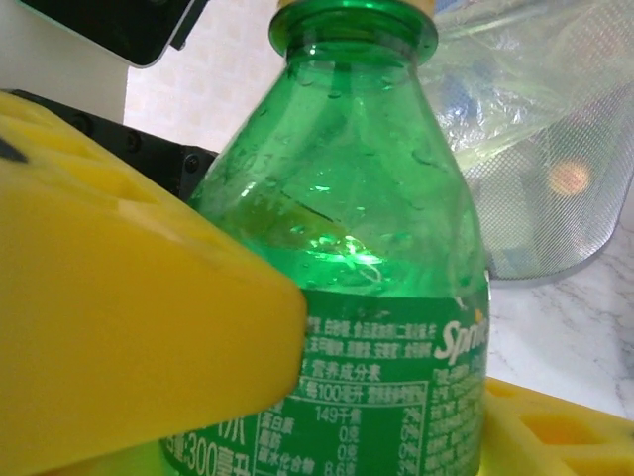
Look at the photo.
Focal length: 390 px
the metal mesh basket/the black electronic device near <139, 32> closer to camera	The black electronic device
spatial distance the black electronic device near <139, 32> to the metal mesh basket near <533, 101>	22.2cm
